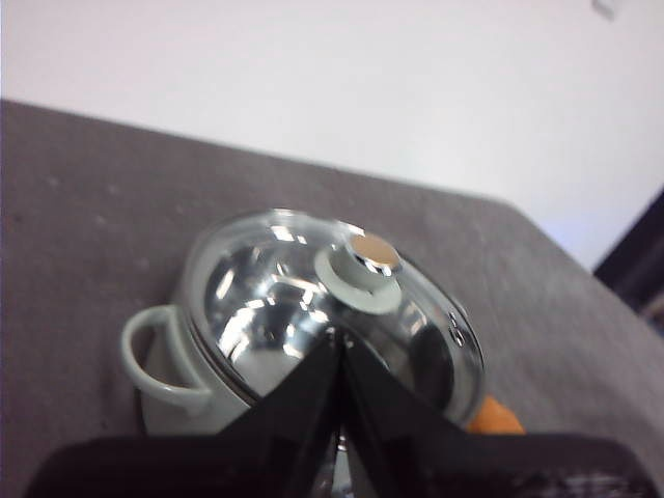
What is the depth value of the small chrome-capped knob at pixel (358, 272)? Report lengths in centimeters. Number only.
31.5
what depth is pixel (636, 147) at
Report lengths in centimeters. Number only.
127.0
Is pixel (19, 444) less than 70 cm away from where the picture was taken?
Yes
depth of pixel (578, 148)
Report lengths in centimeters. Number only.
118.7
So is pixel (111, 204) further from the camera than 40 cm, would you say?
Yes
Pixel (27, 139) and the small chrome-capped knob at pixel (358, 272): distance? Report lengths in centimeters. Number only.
51.7
